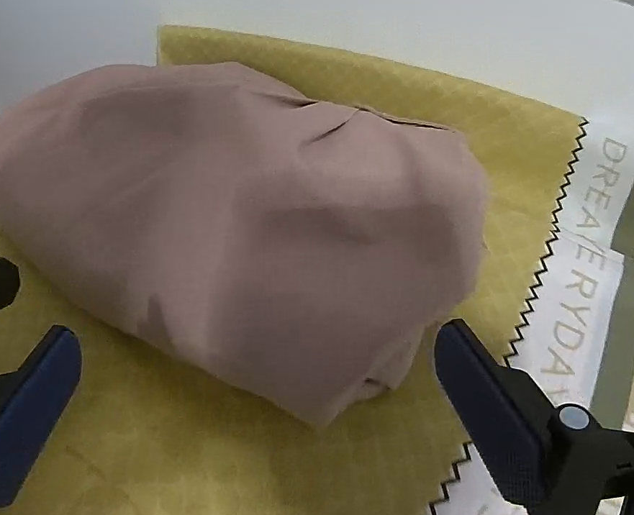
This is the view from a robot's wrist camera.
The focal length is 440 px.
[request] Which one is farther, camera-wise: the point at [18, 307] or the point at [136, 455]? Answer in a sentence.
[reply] Between the point at [18, 307] and the point at [136, 455], the object deeper in the scene is the point at [18, 307].
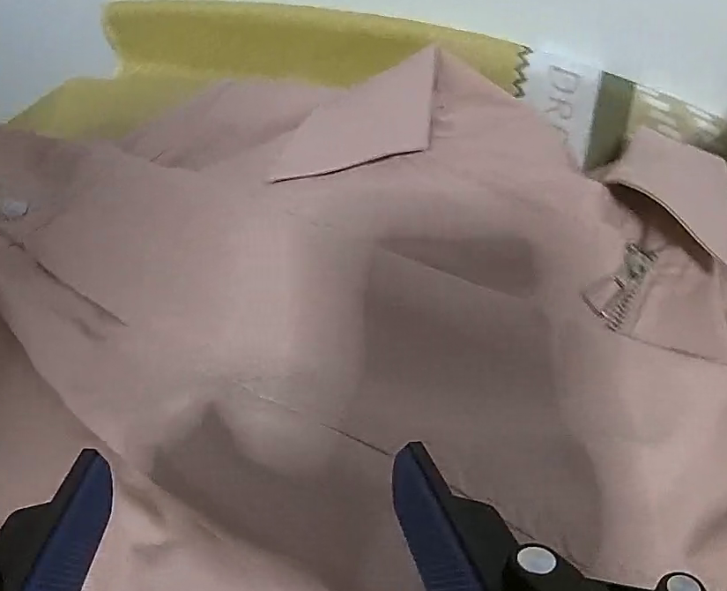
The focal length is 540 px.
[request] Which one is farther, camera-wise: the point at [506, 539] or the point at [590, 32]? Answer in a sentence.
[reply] Between the point at [506, 539] and the point at [590, 32], the object deeper in the scene is the point at [590, 32].
